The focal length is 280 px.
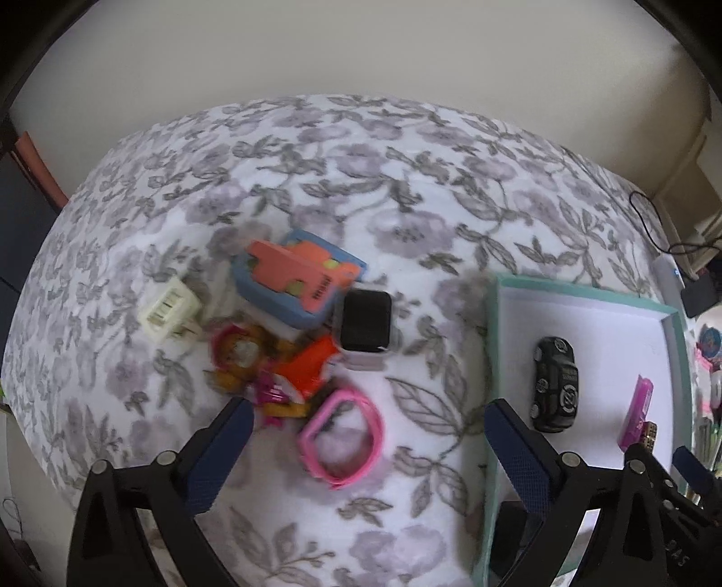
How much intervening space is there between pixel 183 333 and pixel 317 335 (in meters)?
0.128

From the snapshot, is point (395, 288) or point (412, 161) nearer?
point (395, 288)

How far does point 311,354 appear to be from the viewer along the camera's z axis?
15.4 cm

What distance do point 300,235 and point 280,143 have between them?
186 mm

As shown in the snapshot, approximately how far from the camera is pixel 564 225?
0.241 metres

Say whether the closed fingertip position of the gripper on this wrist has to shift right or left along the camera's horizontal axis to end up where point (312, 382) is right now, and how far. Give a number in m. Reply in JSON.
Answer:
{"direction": "left", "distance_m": 0.030}

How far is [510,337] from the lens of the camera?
0.193m

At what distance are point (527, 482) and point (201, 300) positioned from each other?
0.250 meters

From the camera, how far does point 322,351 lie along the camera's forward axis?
156 mm

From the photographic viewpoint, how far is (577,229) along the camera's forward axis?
0.791 ft

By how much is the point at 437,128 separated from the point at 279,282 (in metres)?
0.309

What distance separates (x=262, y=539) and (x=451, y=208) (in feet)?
1.048

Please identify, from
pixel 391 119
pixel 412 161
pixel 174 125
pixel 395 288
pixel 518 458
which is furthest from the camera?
pixel 174 125

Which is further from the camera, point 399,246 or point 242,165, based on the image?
point 242,165

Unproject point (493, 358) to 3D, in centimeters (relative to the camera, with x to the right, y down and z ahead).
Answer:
(8.5, 2.7, 17.0)

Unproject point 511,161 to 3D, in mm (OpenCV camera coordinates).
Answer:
(186, -200, 279)

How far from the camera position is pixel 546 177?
27.2cm

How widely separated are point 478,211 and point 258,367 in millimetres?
232

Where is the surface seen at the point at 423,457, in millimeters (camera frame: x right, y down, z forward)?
(39, 93, 166)

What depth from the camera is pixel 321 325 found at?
165mm

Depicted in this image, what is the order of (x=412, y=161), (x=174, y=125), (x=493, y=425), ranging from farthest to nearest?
(x=174, y=125) > (x=412, y=161) > (x=493, y=425)

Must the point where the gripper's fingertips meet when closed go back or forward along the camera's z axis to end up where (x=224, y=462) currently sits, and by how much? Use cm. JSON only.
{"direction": "back", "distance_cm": 5.3}

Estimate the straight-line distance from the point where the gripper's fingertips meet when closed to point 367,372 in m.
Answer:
0.058

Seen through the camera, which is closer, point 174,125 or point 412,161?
point 412,161

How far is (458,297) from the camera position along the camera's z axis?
209 mm

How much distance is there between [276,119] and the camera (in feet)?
1.045

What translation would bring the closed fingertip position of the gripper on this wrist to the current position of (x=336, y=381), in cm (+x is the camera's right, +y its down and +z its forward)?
(-2.0, 0.9, 5.5)
